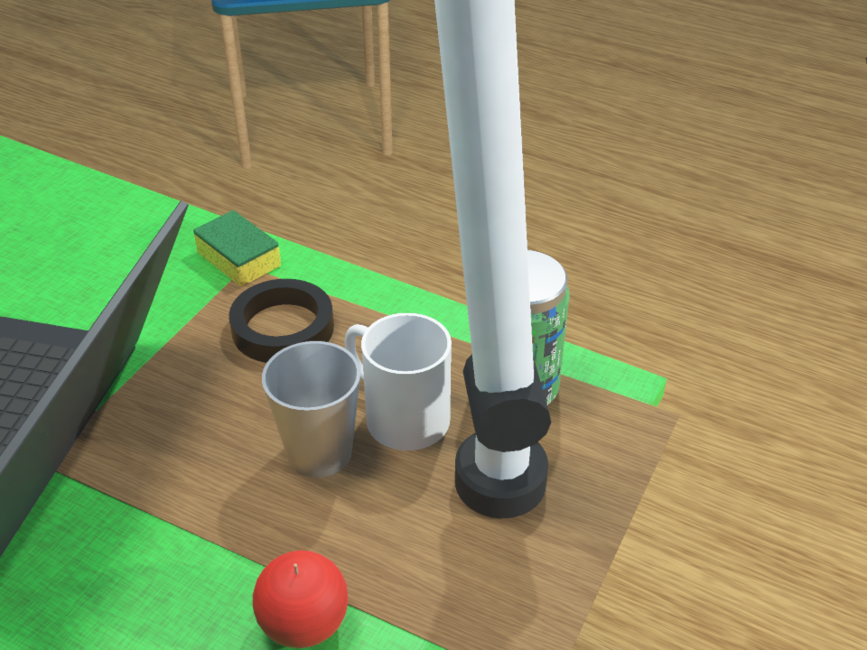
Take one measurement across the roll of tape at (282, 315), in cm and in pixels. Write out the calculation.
Actual size ≈ 10.6 cm
Edges: (231, 333), (330, 300)
Apparent size = √((330 - 231)² + (333 - 300)²) = 104 px
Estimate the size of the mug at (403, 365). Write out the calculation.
Actual size ≈ 12.4 cm
Edges: (390, 315), (426, 446)
Apparent size = √((426 - 390)² + (446 - 315)²) = 136 px
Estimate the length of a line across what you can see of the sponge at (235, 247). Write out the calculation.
Actual size ≈ 6.3 cm
Edges: (219, 269), (254, 225)
Apparent size = √((254 - 219)² + (269 - 225)²) = 56 px
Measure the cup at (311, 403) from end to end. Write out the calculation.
Actual size ≈ 12.0 cm
Edges: (311, 341), (311, 476)
Apparent size = 476 - 341 = 135 px
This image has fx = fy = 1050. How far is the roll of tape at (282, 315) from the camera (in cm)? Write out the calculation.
Distance = focal length · actual size / apparent size = 1050 · 10.6 / 104 = 107.0 cm
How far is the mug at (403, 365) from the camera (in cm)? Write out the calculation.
Distance = focal length · actual size / apparent size = 1050 · 12.4 / 136 = 95.7 cm
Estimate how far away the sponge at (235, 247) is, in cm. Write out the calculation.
Distance = focal length · actual size / apparent size = 1050 · 6.3 / 56 = 118.1 cm
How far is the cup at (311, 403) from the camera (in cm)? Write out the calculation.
Distance = focal length · actual size / apparent size = 1050 · 12.0 / 135 = 93.3 cm
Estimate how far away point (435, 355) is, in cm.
97.2
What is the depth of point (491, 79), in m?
0.64
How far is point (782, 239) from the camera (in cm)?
256.5
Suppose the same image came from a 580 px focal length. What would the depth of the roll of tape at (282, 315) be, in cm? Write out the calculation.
Distance = focal length · actual size / apparent size = 580 · 10.6 / 104 = 59.1 cm
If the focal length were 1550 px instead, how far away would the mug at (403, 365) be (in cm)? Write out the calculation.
Distance = focal length · actual size / apparent size = 1550 · 12.4 / 136 = 141.3 cm
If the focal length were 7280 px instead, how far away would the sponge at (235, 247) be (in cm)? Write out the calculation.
Distance = focal length · actual size / apparent size = 7280 · 6.3 / 56 = 819.0 cm
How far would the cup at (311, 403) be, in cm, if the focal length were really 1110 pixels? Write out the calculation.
Distance = focal length · actual size / apparent size = 1110 · 12.0 / 135 = 98.7 cm
